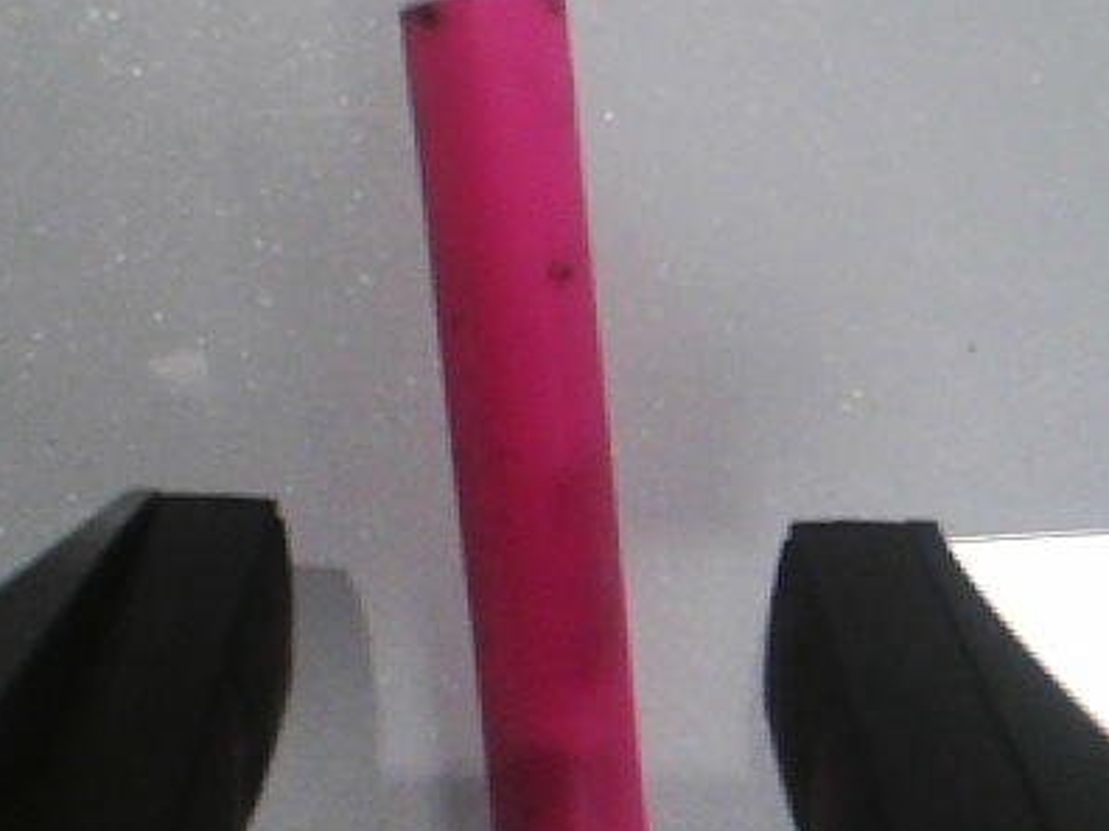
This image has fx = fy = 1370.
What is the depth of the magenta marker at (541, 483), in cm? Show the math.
True span ≈ 1.4 cm
Edge pixels: (460, 492), (610, 476)
Apparent span = √((610 - 460)² + (492 - 476)²) = 151 px
Depth = focal length · true span / apparent span = 1370 · 1.4 / 151 = 12.7 cm
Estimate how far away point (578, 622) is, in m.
0.130
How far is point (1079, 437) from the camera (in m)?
0.145
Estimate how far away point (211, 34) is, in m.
0.136
